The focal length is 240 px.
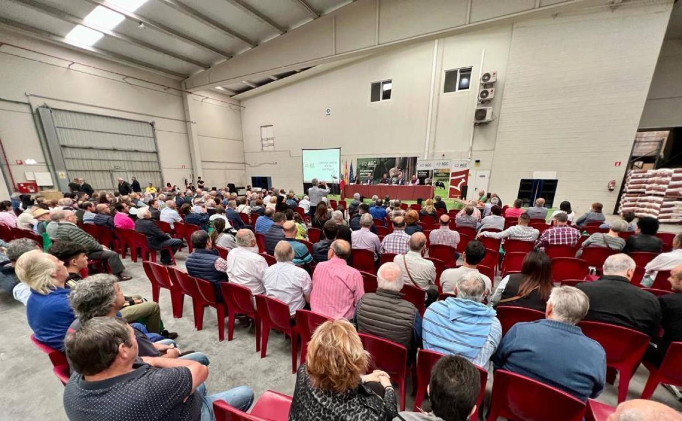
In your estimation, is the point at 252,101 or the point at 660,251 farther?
the point at 252,101

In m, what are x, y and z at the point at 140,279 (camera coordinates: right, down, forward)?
(-3.29, 1.12, 3.92)

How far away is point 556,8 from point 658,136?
8117 mm

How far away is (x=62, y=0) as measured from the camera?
6816mm

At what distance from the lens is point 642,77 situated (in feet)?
23.6

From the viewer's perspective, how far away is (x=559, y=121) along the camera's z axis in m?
8.22

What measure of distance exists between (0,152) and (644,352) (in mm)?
15047

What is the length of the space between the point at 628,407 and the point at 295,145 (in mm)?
14353

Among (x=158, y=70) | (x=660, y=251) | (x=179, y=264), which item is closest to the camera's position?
(x=660, y=251)

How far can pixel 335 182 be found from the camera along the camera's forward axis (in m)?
12.9

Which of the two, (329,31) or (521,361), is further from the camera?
(329,31)

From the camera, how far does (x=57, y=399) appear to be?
6.12 feet

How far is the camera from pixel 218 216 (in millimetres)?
4270

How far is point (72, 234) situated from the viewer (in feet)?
10.8

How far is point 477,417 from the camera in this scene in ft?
5.22

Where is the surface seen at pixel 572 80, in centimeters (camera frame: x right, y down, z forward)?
(764, -430, 790)

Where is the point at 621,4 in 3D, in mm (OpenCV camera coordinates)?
(8241, -6054, 7043)

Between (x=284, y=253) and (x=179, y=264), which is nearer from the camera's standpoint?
(x=284, y=253)

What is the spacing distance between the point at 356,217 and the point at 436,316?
10.5 ft

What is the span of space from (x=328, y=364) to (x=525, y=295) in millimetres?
1833

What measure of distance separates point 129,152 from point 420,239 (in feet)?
45.9

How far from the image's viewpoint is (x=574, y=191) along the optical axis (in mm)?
8359

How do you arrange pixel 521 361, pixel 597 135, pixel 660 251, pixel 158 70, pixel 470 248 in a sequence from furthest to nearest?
pixel 158 70, pixel 597 135, pixel 660 251, pixel 470 248, pixel 521 361
